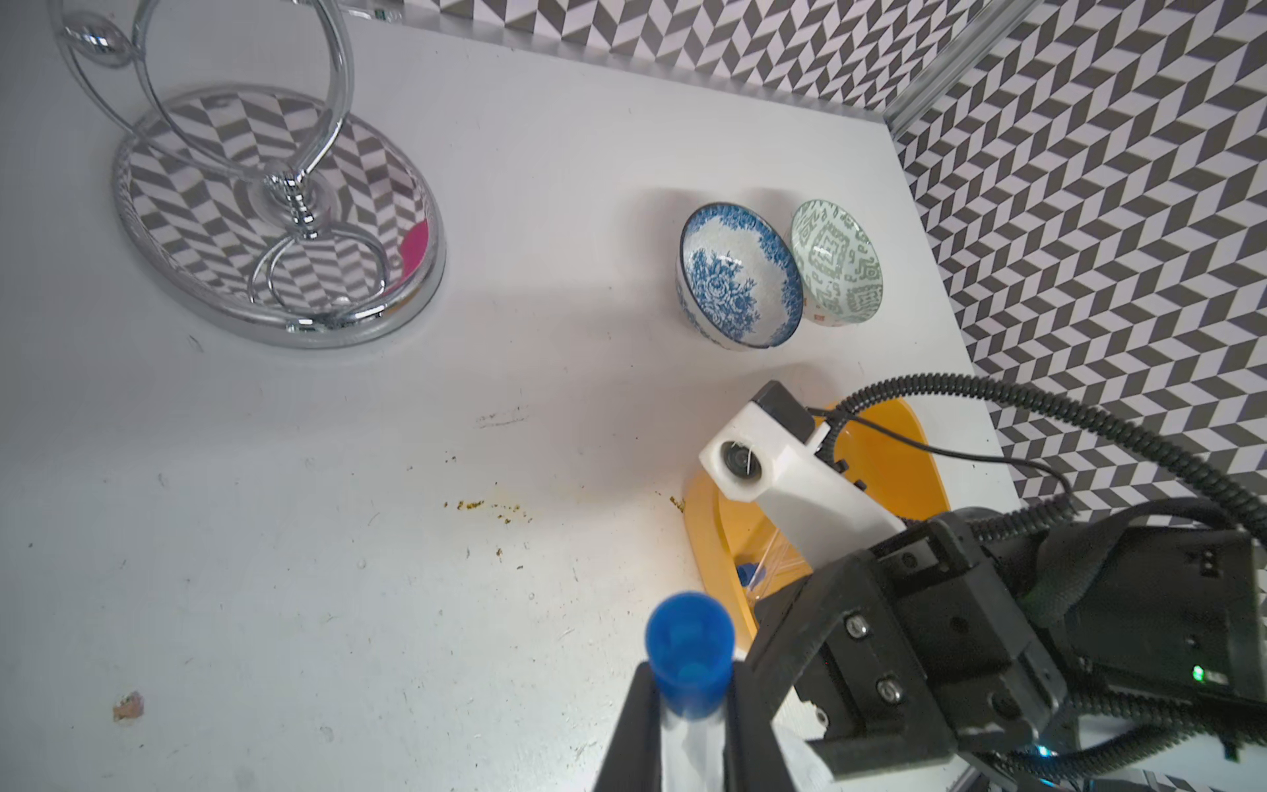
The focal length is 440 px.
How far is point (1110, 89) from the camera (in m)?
0.49
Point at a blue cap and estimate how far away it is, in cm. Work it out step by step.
Location: (688, 628)
Edge pixels: (648, 655), (732, 655)
Apparent span = 732 - 648 = 84 px
Real span ≈ 1.5 cm
Distance from the camera = focal length × real span / apparent span = 440 × 1.5 / 84 = 7.9 cm
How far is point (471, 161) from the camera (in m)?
0.34
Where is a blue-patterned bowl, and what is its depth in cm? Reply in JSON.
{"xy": [741, 301], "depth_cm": 42.0}
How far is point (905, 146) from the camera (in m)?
0.67
